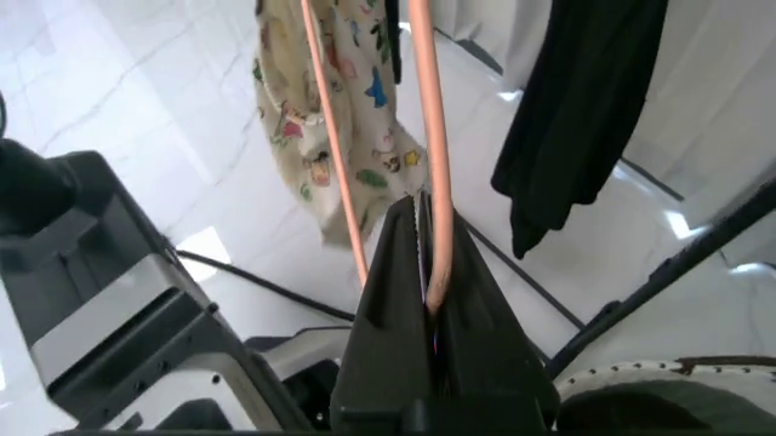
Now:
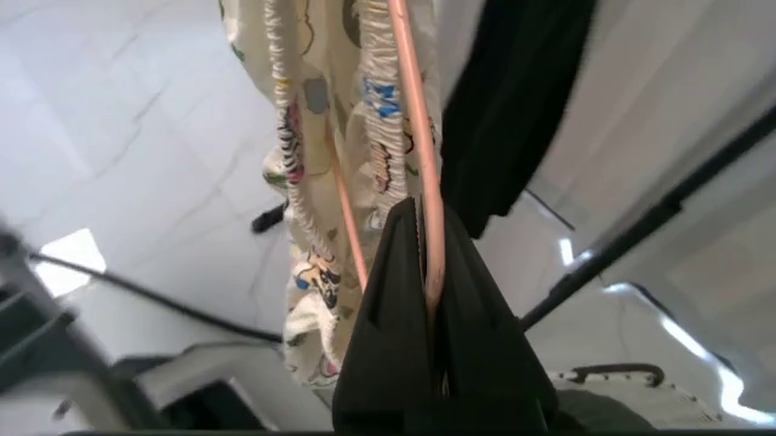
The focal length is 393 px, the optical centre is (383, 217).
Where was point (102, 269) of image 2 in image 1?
[227, 262]
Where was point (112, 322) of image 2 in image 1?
[238, 308]
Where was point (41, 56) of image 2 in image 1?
[168, 85]
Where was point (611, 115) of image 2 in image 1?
[731, 70]
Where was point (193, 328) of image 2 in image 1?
[304, 314]
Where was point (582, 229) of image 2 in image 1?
[695, 198]
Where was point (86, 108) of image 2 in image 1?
[204, 125]
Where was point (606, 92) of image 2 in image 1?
[723, 44]
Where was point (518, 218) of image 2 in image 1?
[618, 195]
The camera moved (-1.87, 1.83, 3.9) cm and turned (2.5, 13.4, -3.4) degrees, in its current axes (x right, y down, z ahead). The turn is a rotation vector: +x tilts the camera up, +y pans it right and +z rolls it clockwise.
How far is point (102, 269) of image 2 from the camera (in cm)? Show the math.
In image 1: (227, 262)
Lens distortion: small
With the camera's turn undone = (227, 262) rotated by (-2.5, -13.4, 3.4) degrees = (102, 273)
Parallax in y = 273 - 269 = 4 px, too small to triangulate
Estimated depth ≈ 106.2 cm
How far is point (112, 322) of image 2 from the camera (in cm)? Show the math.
In image 1: (238, 308)
Lens distortion: small
With the camera's turn undone = (238, 308) rotated by (-2.5, -13.4, 3.4) degrees = (112, 326)
Parallax in y = 326 - 322 = 4 px, too small to triangulate
Estimated depth ≈ 98.9 cm
